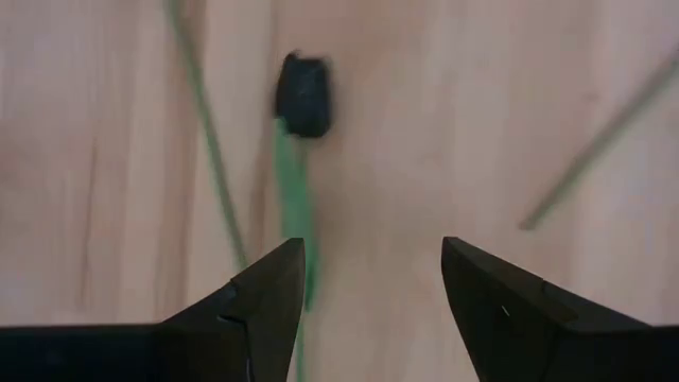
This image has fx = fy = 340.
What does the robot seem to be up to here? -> It seems to be getting ready to pick up one of the thin items lying on the surface.
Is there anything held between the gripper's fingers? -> Nothing that can be seen; the jaws are open
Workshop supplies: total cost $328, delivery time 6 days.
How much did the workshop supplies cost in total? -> The workshop supplies cost $328 in total.
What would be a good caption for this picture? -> A robot gripper hovers over a pale wooden surface with green stem-like pieces and a dark-tipped object.
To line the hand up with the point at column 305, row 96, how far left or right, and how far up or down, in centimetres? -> left 2.9 / up 4.1
